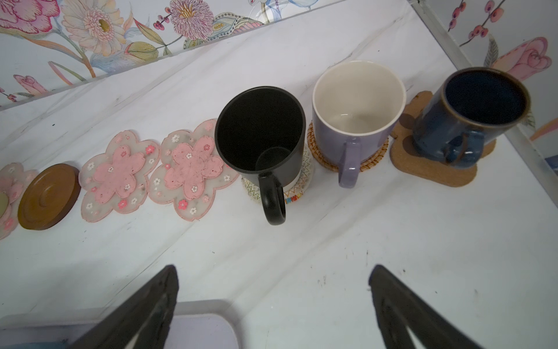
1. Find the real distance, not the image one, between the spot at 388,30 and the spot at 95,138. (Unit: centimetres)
57.4 centimetres
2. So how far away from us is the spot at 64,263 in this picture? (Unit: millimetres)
293 millimetres
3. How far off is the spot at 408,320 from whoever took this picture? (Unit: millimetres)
70 millimetres
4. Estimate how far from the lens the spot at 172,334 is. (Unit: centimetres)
22.7 centimetres
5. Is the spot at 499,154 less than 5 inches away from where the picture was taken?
no
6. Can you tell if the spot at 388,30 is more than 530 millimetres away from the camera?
no
